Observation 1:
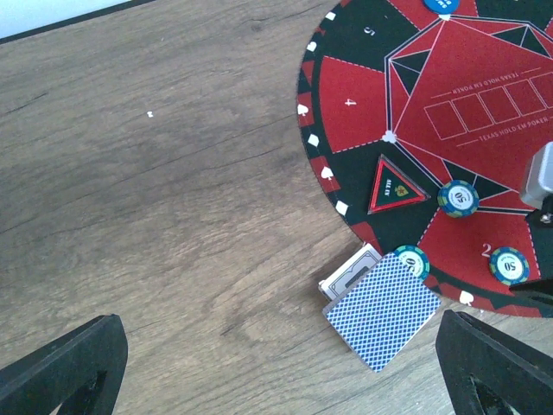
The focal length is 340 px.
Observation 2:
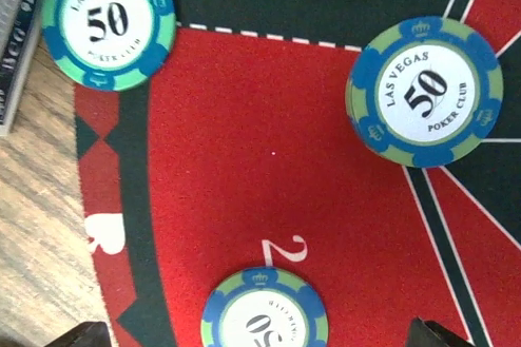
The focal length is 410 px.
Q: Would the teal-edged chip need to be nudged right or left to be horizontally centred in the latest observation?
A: Right
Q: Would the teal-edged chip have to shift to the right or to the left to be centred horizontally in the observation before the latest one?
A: Left
